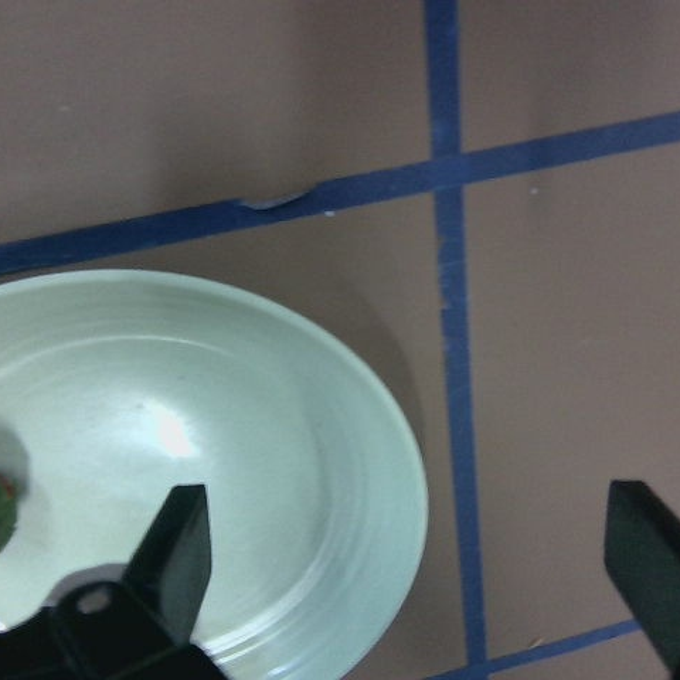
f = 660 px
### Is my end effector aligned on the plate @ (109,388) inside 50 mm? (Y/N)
N

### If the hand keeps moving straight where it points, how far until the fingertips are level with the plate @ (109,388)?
0.049 m

